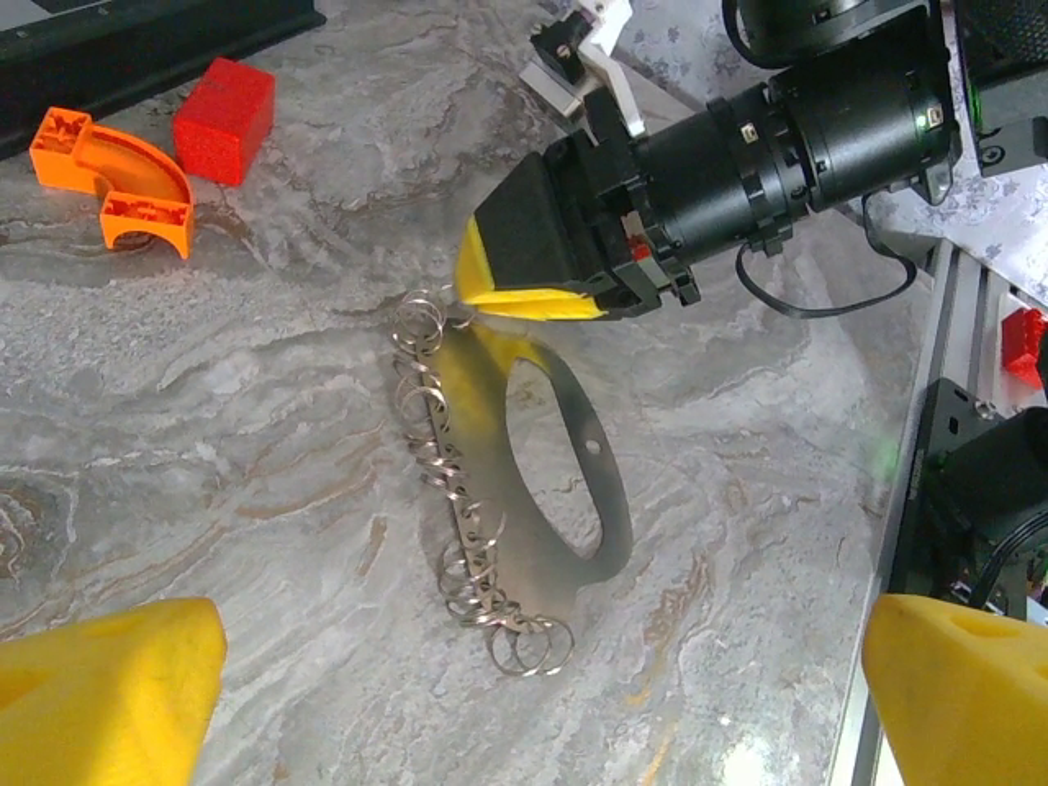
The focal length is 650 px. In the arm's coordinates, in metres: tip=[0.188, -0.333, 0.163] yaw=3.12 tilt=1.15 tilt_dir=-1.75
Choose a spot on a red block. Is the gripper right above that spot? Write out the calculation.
Red block: at (221, 120)
Going straight down, the gripper lands at: (384, 780)
Error right in the image ≈ -0.123 m
Error up in the image ≈ 0.255 m
Image right, in the arm's axes = (cos(yaw), sin(yaw)) = (cos(3.12), sin(3.12)) = (-1.000, 0.022)
Image up, in the arm's axes = (-sin(yaw), cos(yaw)) = (-0.022, -1.000)
Move = error right · image right + error up · image up = -0.123 · (-1.000, 0.022) + 0.255 · (-0.022, -1.000) = (0.117, -0.258) m
Target = tip + move = (0.188, -0.333) + (0.117, -0.258) = (0.305, -0.591) m
Length of the move = √(0.117² + (-0.258)²) = 0.283 m
Lined up (within 0.02 m)? 0.283 ≥ 0.02, so no
